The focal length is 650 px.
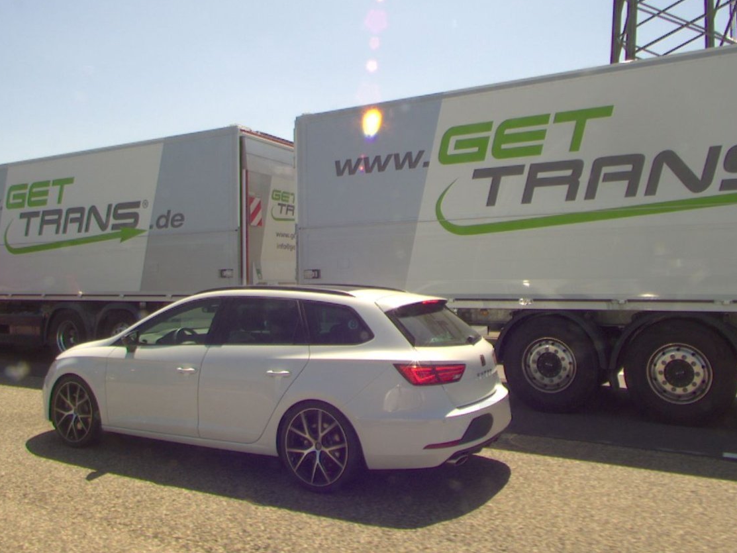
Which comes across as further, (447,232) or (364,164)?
(364,164)

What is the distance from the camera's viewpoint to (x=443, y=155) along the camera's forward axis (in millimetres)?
7866

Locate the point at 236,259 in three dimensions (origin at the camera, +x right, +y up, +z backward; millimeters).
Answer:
(-1943, 240, -9454)

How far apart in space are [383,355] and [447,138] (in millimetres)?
4069

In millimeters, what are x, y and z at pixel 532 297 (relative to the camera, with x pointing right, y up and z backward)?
(1815, -226, -7326)

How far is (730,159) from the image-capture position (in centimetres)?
641

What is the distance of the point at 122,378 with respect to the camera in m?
5.48

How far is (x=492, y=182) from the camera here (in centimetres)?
756

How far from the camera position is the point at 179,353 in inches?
206

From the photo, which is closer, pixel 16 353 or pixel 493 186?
pixel 493 186

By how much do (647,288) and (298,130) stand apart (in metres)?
4.80

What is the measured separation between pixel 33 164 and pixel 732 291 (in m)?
11.3

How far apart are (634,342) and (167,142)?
23.6 ft

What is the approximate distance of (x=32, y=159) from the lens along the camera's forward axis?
38.4ft

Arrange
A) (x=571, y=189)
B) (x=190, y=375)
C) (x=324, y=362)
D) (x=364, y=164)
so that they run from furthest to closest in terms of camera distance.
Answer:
(x=364, y=164), (x=571, y=189), (x=190, y=375), (x=324, y=362)

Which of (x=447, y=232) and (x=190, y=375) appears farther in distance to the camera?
(x=447, y=232)

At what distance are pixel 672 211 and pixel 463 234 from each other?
220 centimetres

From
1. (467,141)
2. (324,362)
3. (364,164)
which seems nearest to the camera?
(324,362)

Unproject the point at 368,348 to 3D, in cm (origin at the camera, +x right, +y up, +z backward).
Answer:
(0, -48, -456)

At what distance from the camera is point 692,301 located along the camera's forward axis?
656 cm

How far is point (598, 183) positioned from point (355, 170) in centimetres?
293

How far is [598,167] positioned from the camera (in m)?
7.00

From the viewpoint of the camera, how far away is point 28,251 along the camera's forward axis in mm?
11761
